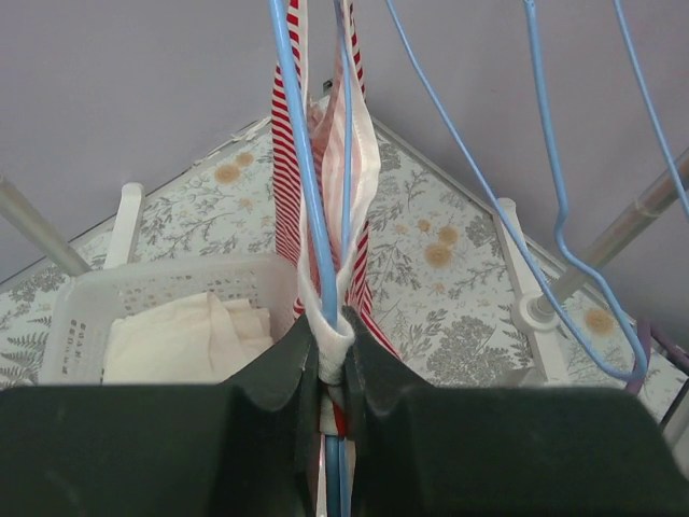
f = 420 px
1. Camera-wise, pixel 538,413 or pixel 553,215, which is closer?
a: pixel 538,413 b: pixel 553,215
a
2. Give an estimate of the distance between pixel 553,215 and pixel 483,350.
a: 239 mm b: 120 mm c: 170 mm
a
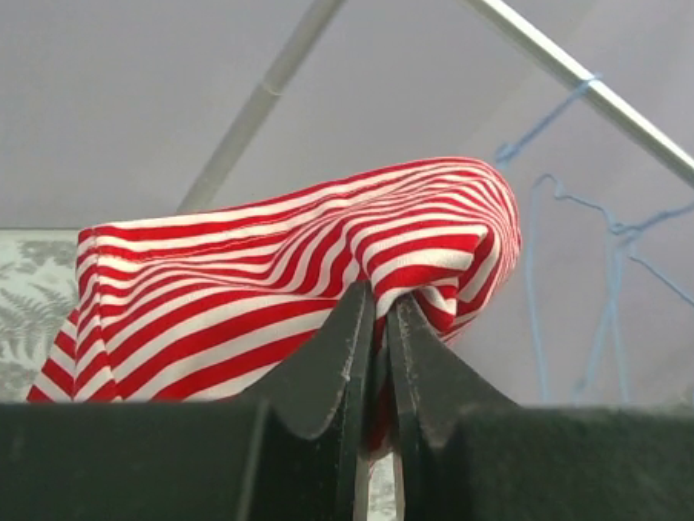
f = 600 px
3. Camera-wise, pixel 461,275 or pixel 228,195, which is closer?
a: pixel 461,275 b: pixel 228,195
a
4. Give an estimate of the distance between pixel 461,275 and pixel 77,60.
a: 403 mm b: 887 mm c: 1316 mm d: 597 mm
d
